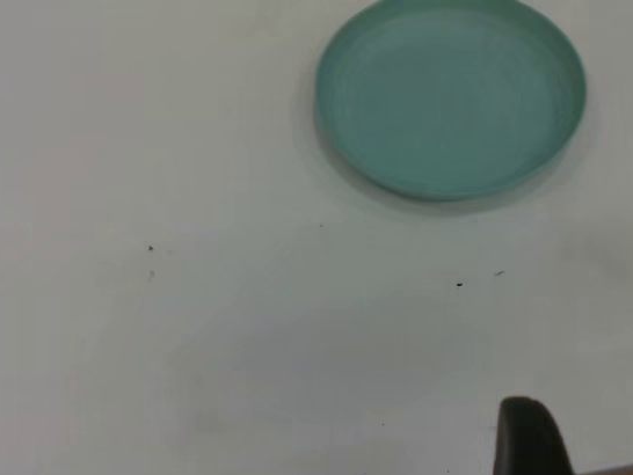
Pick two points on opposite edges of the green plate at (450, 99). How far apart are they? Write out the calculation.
Real span ≈ 19.4 cm
Opposite edges: (317, 100), (584, 100)
Span in the image = 584 - 317 = 267 px
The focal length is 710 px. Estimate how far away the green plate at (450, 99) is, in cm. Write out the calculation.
Distance from the camera = focal length × real span / span in the image = 710 × 19.4 / 267 = 51.6 cm
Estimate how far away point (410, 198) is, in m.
0.499
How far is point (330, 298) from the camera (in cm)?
46.6
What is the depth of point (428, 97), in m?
0.533
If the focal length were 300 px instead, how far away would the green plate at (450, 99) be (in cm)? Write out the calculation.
Distance from the camera = focal length × real span / span in the image = 300 × 19.4 / 267 = 21.8 cm
